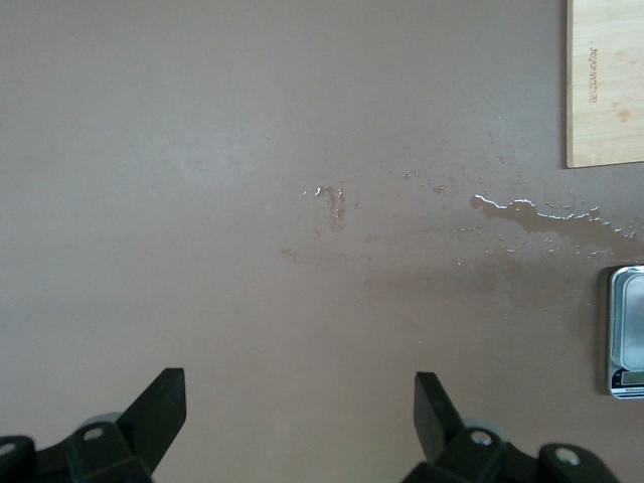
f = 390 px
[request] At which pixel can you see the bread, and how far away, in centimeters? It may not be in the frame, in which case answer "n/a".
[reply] n/a
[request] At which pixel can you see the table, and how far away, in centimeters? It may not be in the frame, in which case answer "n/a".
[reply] <299, 396>, 61.9 centimeters
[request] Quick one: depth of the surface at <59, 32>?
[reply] 54.4 centimeters.
